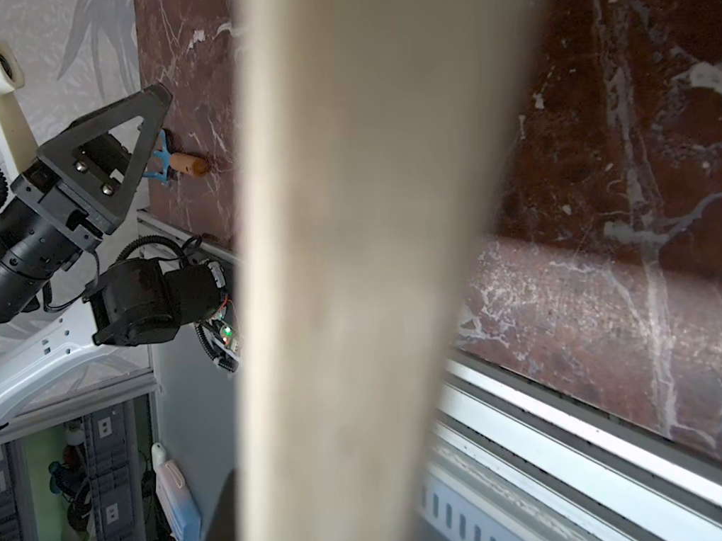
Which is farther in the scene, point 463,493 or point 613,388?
point 463,493

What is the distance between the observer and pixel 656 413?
264mm

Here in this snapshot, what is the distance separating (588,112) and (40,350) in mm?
525

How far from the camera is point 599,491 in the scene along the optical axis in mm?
292

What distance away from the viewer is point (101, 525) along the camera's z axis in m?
2.039

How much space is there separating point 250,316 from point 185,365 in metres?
0.706

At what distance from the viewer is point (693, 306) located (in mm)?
242

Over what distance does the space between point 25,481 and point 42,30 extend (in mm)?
1819

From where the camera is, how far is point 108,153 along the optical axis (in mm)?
295

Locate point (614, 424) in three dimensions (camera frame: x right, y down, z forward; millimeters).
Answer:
(127, 73, 287)

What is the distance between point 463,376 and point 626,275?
122 millimetres

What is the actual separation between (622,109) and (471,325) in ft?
0.470

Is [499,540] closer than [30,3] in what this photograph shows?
Yes

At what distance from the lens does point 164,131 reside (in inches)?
24.96

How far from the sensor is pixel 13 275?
0.308m

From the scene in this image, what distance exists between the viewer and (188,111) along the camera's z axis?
1.874 ft

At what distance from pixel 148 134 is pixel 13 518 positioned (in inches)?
84.82

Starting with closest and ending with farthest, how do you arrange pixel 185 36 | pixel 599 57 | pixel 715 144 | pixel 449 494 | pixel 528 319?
1. pixel 715 144
2. pixel 599 57
3. pixel 528 319
4. pixel 449 494
5. pixel 185 36

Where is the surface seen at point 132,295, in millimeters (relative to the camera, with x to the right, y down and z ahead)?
(-239, 25, 466)

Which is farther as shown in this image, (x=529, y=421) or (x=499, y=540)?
(x=499, y=540)

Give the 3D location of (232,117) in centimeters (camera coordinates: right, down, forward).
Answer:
(-14.4, -15.7, 49.6)

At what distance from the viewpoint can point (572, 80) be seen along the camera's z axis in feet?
0.827

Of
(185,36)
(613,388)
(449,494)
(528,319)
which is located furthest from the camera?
(185,36)
